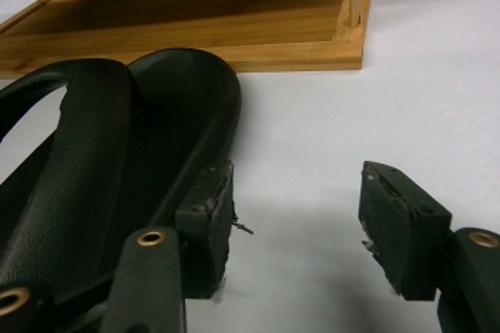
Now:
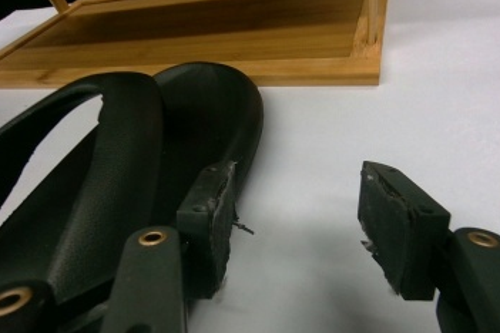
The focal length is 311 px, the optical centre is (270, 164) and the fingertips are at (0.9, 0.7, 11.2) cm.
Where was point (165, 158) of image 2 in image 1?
[139, 148]
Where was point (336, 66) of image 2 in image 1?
[318, 50]
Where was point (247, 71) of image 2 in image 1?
[226, 57]
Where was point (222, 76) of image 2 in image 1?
[200, 62]
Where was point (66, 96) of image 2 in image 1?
[29, 84]
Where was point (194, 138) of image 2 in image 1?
[169, 127]
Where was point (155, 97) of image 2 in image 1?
[125, 85]
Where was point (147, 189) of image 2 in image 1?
[111, 181]
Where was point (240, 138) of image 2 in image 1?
[215, 126]
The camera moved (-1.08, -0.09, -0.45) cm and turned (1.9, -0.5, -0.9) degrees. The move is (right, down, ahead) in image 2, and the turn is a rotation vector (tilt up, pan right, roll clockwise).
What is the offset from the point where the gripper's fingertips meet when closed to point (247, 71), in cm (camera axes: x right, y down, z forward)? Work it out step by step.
In image 1: (226, 57)
Lens distortion: small
Corrected for the turn = (226, 57) rotated by (-1.9, 0.5, 0.9) degrees = (231, 68)
Parallax in x = 231 - 247 = -16 px
Pixels from centre = 231 - 270 = -39 px
Depth = (focal length * move right - pixels from centre * move ahead) / parallax = (311 * (-1.08) - (-39) * (-0.45)) / (-16) = (-335.88 - 17.55) / (-16) = -353.43 / (-16) = 22.1 cm
Right of the camera = (x - centre x) * depth / focal length = (247 - 270) * 22.1 / 311 = -1.6 cm
Down from the camera = (y - centre y) * depth / focal length = (71 - 164) * 22.1 / 311 = -6.6 cm
Offset = (right, down, depth) - fingertips = (-1.6, -6.6, 22.1) - (0.9, 0.7, 11.2) = (-2.5, -7.3, 10.9) cm
Between the fingers? no
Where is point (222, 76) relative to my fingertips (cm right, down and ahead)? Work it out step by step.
In image 1: (200, 62)
Lens distortion: small
Corrected for the turn = (200, 62) rotated by (-1.9, 0.5, 0.9) degrees = (205, 72)
Parallax in x = 205 - 222 = -17 px
Pixels from centre = 205 - 270 = -65 px
Depth = (focal length * move right - pixels from centre * move ahead) / parallax = (311 * (-1.08) - (-65) * (-0.45)) / (-17) = (-335.88 - 29.25) / (-17) = -365.13 / (-17) = 21.5 cm
Right of the camera = (x - centre x) * depth / focal length = (222 - 270) * 21.5 / 311 = -3.3 cm
Down from the camera = (y - centre y) * depth / focal length = (76 - 164) * 21.5 / 311 = -6.1 cm
Offset = (right, down, depth) - fingertips = (-3.3, -6.1, 21.5) - (0.9, 0.7, 11.2) = (-4.2, -6.8, 10.3) cm
Between the fingers? no
